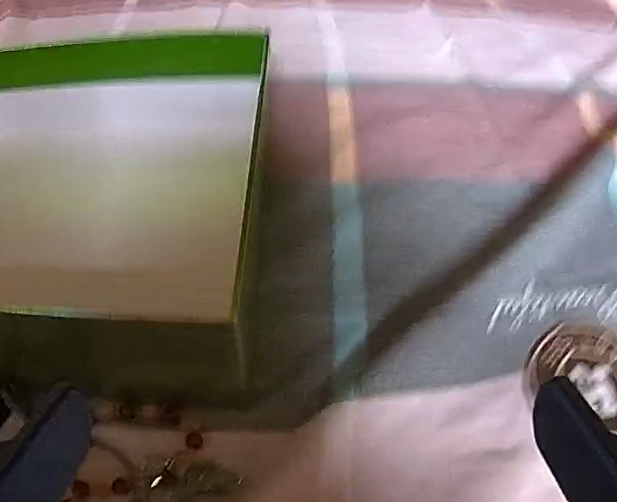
the spot at pixel column 311, row 127 camera depth (centimetres)	35.4
larger camera distance the spot at pixel column 310, row 270 or the spot at pixel column 401, row 376	spot at pixel column 310, row 270
the spot at pixel column 482, row 36 observed depth (centimetres)	45.9
true distance the spot at pixel column 311, row 127 to the spot at pixel column 401, row 376 (centimetres)	18.9
camera-to-spot at pixel column 456, row 478 distance (centimetres)	20.1
